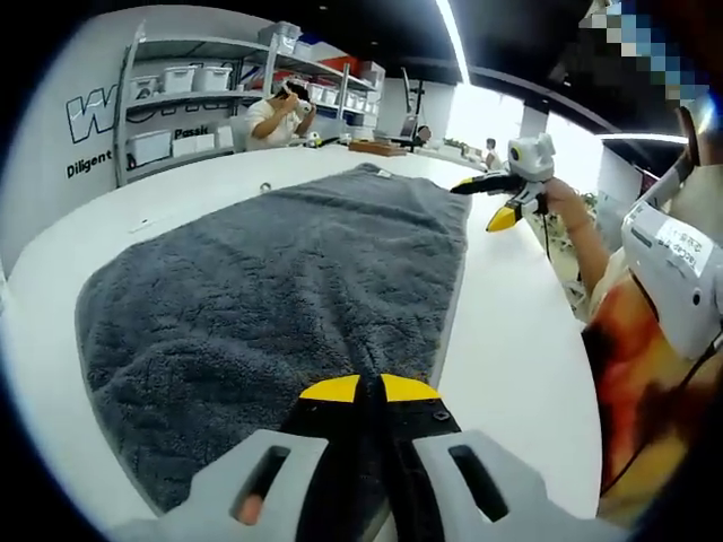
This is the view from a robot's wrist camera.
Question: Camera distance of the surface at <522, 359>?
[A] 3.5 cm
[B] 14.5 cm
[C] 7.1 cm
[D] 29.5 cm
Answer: [B]

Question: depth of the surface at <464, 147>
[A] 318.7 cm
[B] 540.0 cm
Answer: [A]

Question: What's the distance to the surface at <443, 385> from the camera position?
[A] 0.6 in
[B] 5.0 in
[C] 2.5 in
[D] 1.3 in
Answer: [B]

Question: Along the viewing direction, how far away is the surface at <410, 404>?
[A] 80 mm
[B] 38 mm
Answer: [A]

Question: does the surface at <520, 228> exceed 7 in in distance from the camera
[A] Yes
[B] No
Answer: [A]

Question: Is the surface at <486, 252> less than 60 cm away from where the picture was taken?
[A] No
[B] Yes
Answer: [B]

